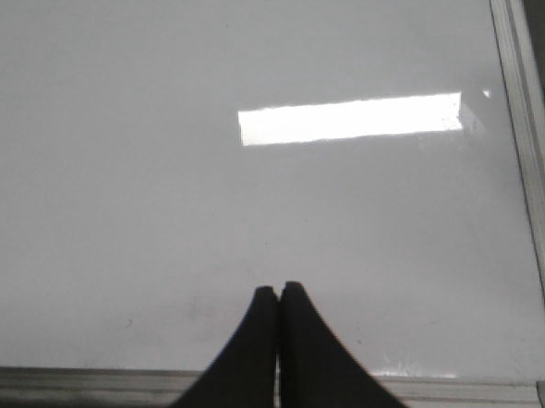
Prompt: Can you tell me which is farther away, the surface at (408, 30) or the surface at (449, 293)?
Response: Between the surface at (408, 30) and the surface at (449, 293), the more distant from the lens is the surface at (408, 30).

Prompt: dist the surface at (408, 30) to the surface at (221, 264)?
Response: The estimated distance from the surface at (221, 264) to the surface at (408, 30) is 0.193 m.

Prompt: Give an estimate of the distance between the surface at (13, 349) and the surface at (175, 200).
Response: The surface at (13, 349) and the surface at (175, 200) are 0.124 m apart.

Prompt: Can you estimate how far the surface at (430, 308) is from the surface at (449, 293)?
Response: Going straight from the surface at (449, 293) to the surface at (430, 308) covers 0.013 m.

